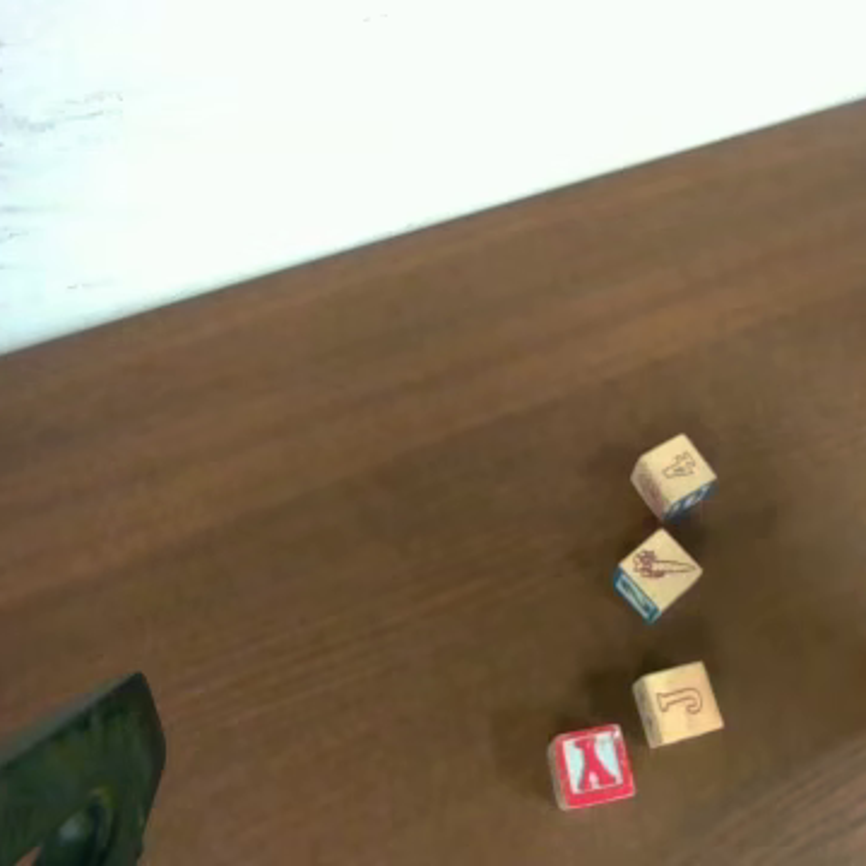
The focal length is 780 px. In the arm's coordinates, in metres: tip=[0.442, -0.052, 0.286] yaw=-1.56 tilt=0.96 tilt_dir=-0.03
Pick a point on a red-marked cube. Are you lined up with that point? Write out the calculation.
Red-marked cube: pixel (590, 768)
Where the gripper would land, going straight down: (506, 822)
Offset right in the picture ≈ 0.035 m
Offset up in the picture ≈ 0.021 m
Picture right, in the arm's axes = (cos(yaw), sin(yaw)) = (cos(-1.56), sin(-1.56)) = (0.011, -1.000)
Picture up, in the arm's axes = (-sin(yaw), cos(yaw)) = (1.000, 0.011)
Move = offset right × picture right + offset up × picture up = 0.035 × (0.011, -1.000) + 0.021 × (1.000, 0.011) = (0.021, -0.035) m
New position = tip + move = (0.442, -0.052) + (0.021, -0.035) = (0.463, -0.087) m
Distance to move = √(0.021² + (-0.035)²) = 0.041 m
Lined up (within 0.02 m)? 0.041 ≥ 0.02, so no
